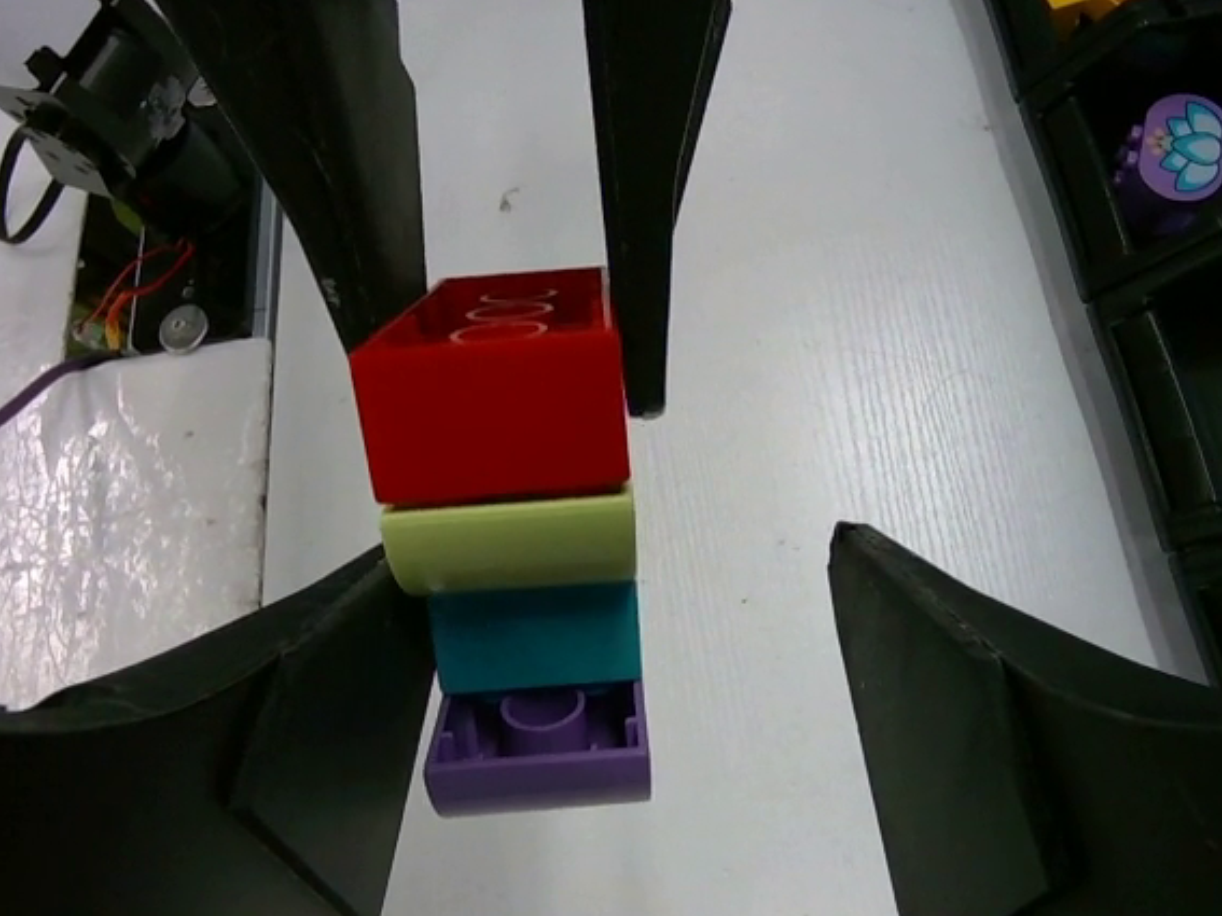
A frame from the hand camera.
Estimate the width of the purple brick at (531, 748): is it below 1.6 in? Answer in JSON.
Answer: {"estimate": true}
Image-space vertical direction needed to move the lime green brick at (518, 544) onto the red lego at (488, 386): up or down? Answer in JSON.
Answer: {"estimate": "up"}
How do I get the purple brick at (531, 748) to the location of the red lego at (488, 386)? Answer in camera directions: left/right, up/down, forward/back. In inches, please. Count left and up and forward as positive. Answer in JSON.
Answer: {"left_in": 0.1, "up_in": 2.1, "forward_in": -0.9}
